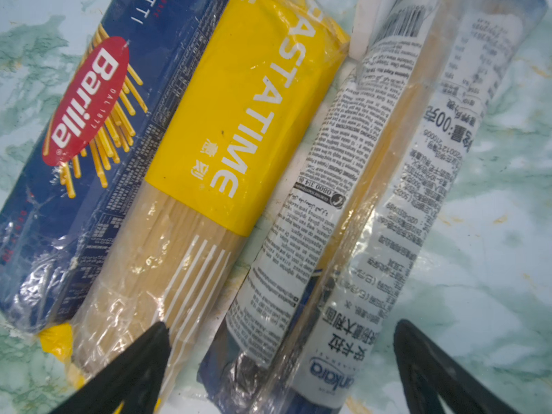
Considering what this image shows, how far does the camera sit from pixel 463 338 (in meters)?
0.134

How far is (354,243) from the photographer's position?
0.380 ft

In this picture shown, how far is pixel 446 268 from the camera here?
13.8 cm

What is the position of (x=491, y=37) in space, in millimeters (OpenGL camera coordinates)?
(112, 83, -118)

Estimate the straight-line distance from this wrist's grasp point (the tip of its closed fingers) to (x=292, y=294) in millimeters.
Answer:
26

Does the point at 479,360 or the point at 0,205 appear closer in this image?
the point at 479,360

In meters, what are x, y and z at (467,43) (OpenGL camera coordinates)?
(0.100, 0.080, -0.118)

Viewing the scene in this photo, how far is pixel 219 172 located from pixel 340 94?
8.0cm

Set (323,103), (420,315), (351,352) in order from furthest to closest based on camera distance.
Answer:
(323,103), (420,315), (351,352)

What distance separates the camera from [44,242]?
0.446ft

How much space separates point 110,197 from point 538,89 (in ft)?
0.880

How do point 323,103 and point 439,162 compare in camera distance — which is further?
point 323,103

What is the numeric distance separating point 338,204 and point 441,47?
0.095 meters

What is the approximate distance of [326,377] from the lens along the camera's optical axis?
116 millimetres

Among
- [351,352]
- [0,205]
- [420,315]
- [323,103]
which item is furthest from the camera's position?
[0,205]

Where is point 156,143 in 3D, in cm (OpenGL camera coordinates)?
(-7.8, 3.9, -15.3)

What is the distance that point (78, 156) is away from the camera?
5.43 inches

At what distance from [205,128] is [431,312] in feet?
0.548

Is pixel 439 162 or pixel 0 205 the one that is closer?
pixel 439 162

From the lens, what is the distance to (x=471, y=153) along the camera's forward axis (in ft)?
0.464

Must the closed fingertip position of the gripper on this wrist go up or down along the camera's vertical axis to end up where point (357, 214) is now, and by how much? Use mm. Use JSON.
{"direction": "up", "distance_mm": 44}

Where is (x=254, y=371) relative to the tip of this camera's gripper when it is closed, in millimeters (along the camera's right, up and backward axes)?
(-11, -30, -25)

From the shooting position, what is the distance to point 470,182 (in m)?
0.140

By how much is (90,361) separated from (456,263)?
212 mm

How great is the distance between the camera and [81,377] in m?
0.130

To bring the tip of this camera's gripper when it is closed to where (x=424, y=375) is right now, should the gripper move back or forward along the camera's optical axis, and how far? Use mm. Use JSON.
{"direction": "back", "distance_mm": 25}

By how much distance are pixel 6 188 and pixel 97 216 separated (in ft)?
0.441
